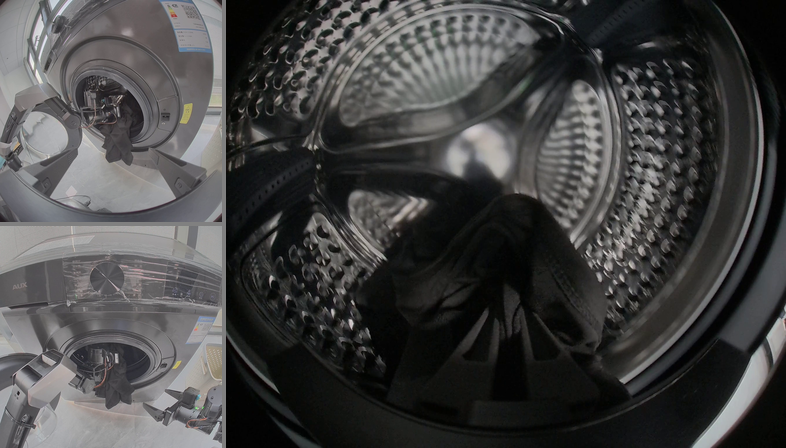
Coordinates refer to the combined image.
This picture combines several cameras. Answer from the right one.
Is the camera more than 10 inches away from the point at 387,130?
No
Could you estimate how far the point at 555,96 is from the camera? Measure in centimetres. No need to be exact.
15 centimetres
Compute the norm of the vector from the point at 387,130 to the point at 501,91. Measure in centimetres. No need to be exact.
14 centimetres
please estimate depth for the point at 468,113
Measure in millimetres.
140 millimetres
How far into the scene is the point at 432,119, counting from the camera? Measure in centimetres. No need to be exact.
14 centimetres
